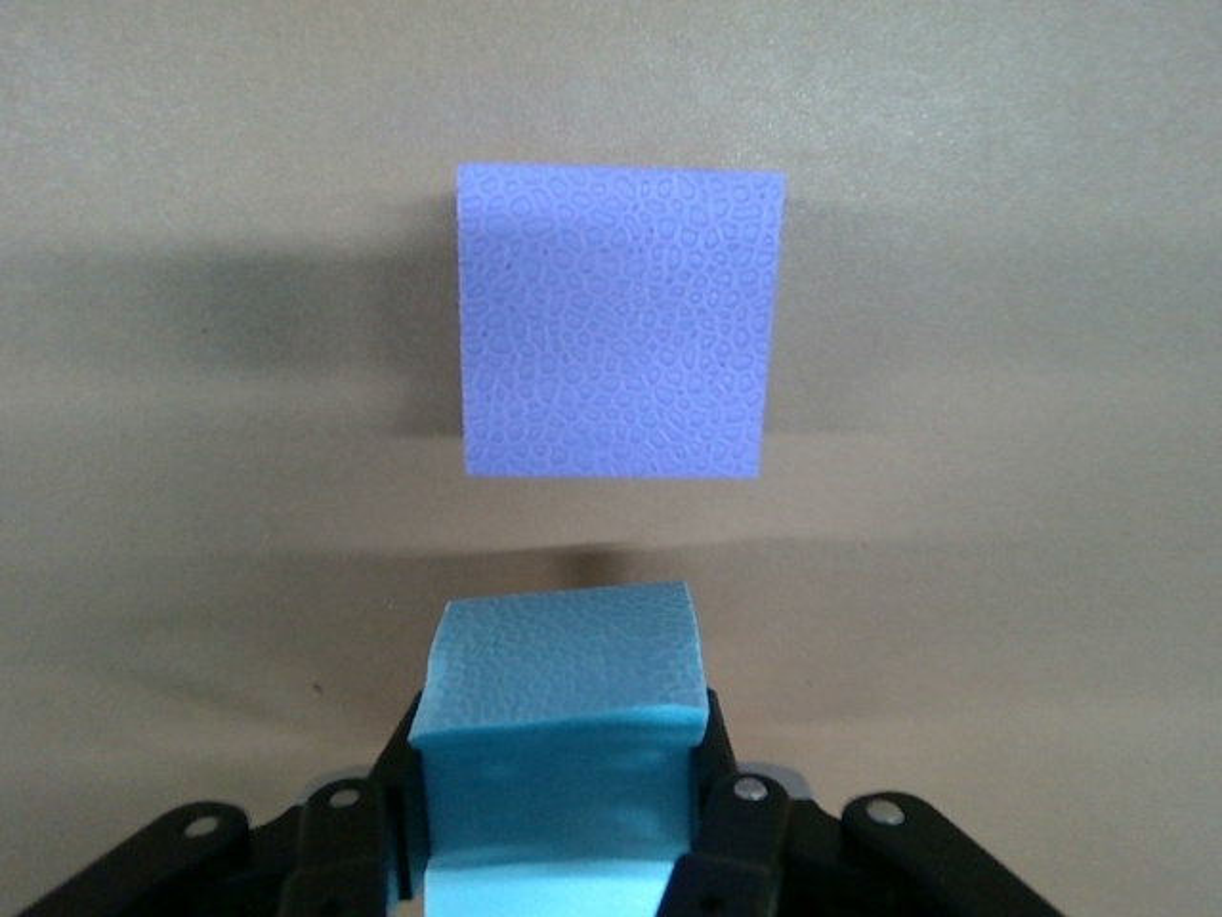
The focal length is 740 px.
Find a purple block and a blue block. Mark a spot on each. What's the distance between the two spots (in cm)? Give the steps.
Purple block: at (617, 287), depth ≈ 13.5 cm
Blue block: at (562, 717), depth ≈ 12.5 cm
Difference in the image plane ≈ 7.6 cm
Depth difference = 13.5 − 12.5 = 1.0 cm
Total distance = √(difference in the image plane² + depth difference²) = √(7.6² + 1.0²) = 7.7 cm
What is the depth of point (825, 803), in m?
0.252
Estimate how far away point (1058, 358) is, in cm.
20.6
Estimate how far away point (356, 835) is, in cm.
10.6
